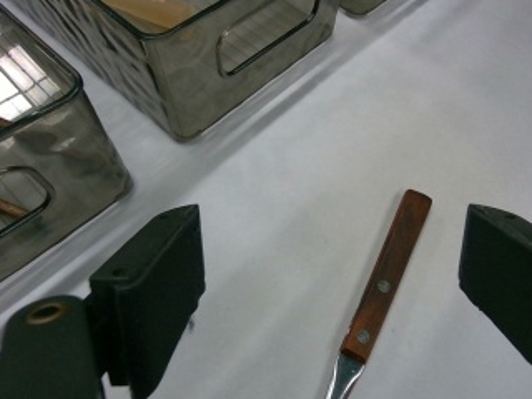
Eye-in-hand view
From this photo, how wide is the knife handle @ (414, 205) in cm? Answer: approximately 1.5 centimetres
